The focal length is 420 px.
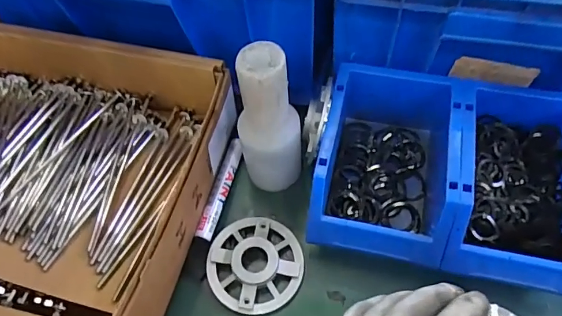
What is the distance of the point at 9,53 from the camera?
41.9 centimetres

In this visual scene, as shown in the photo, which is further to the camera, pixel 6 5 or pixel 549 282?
pixel 6 5

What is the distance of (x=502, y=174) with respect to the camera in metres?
0.360

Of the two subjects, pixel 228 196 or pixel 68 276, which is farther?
pixel 228 196

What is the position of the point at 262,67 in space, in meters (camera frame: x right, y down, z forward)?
(-0.012, -0.060, 0.277)

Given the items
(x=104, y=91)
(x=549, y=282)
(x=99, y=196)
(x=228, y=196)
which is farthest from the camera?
(x=104, y=91)

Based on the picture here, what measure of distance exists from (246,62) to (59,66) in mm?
248

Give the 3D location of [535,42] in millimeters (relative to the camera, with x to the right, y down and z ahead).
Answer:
(196, -89, 325)

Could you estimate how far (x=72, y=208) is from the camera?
0.346 metres

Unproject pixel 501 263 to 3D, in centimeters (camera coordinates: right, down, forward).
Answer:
(16.2, 7.8, 31.0)

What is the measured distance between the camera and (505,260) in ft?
1.011

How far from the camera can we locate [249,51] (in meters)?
0.286

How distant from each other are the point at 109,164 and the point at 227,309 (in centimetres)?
16.2

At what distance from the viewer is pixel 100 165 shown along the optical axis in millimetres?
370

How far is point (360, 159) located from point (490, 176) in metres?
0.111

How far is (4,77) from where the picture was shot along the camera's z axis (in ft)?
1.456

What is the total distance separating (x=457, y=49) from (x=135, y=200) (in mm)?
299

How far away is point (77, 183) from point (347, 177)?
23.8cm

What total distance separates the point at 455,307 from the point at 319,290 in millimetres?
137

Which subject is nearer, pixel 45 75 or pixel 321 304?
pixel 321 304

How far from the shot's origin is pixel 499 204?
0.347 metres

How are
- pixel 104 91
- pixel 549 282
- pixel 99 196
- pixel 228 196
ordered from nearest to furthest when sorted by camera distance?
1. pixel 549 282
2. pixel 99 196
3. pixel 228 196
4. pixel 104 91

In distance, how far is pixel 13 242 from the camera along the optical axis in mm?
332
